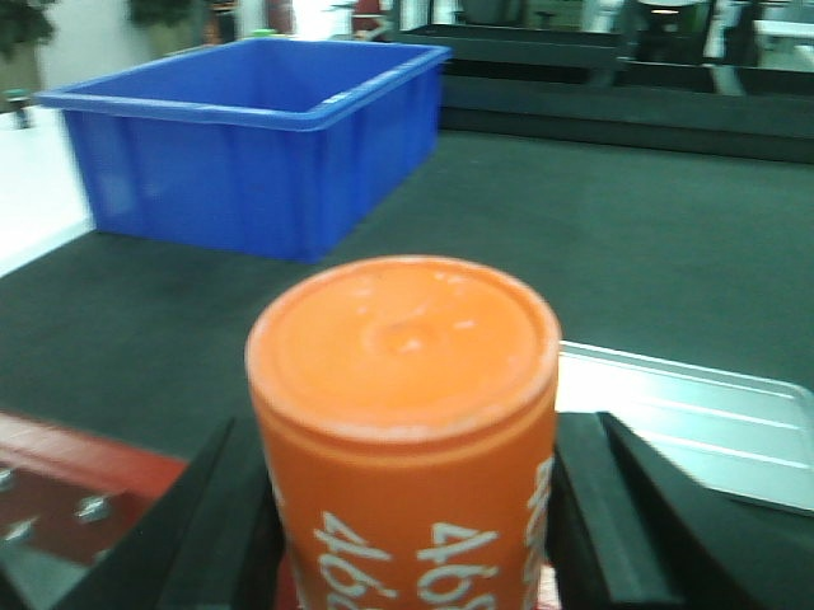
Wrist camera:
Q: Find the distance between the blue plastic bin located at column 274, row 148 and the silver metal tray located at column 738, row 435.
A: 479 mm
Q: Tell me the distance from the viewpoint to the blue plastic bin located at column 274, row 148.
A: 631 mm
